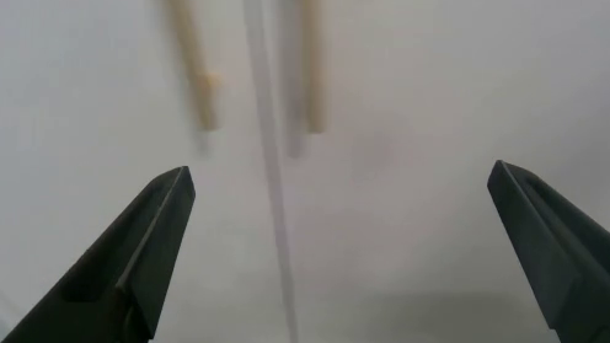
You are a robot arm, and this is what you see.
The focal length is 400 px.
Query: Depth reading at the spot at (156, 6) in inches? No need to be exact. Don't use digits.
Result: eleven inches
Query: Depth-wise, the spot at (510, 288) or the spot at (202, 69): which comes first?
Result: the spot at (202, 69)
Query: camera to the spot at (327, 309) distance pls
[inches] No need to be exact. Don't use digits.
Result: twenty-one inches
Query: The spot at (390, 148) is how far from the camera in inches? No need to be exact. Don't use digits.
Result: thirteen inches
